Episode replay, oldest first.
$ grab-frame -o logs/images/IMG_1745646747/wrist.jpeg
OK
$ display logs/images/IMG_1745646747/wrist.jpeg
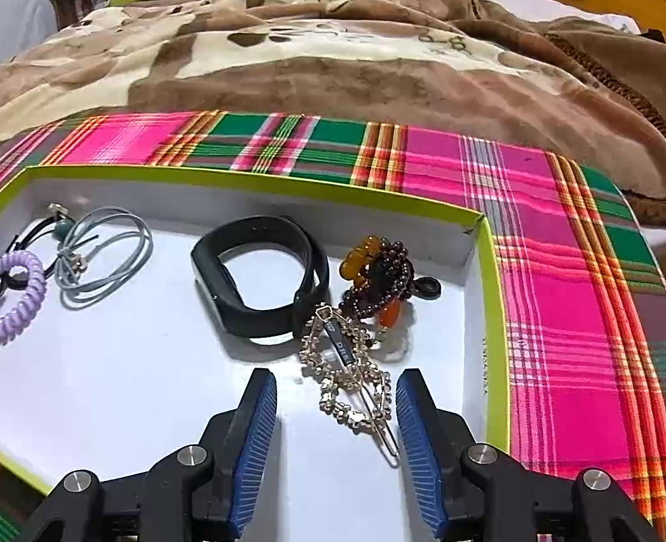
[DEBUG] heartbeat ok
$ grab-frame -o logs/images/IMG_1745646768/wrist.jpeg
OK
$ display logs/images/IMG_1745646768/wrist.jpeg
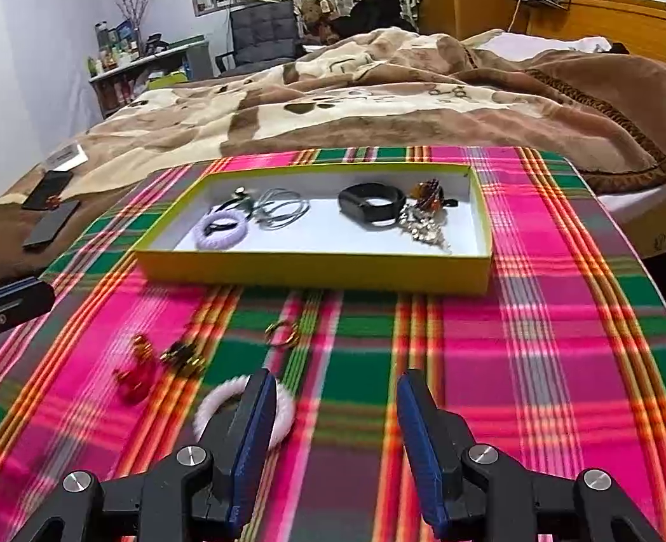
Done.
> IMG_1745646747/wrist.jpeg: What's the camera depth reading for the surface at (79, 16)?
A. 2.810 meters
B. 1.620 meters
B
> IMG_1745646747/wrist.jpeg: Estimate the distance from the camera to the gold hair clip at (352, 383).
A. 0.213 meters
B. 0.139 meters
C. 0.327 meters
B
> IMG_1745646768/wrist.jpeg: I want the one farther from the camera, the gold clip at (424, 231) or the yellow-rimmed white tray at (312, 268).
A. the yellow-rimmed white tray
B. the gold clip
B
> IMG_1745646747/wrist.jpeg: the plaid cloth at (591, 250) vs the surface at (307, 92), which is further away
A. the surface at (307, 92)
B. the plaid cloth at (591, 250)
A
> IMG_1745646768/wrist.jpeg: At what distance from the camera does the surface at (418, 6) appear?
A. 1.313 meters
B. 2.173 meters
B
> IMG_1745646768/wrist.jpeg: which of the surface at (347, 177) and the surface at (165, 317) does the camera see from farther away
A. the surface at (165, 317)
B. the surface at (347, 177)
B
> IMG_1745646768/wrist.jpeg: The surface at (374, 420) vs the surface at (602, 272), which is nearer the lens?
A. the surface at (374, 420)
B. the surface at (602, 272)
A
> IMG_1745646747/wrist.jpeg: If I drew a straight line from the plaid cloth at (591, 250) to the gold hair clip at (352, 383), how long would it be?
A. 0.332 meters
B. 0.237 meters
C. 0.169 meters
C
